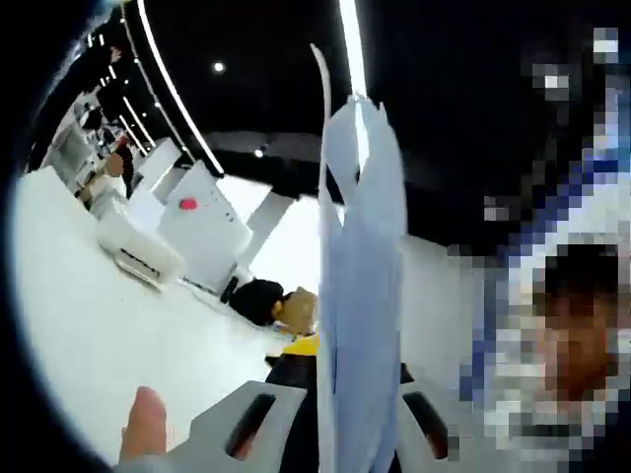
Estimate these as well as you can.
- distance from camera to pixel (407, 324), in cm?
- 213.3 centimeters from the camera.
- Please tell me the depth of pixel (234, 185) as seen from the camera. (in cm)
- It's about 406.8 centimeters away.
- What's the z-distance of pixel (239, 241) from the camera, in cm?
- I'd say 153.5 centimeters.
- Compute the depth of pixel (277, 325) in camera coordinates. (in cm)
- That's 143.9 centimeters.
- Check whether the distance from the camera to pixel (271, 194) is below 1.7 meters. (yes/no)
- No
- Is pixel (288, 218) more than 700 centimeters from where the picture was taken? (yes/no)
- No
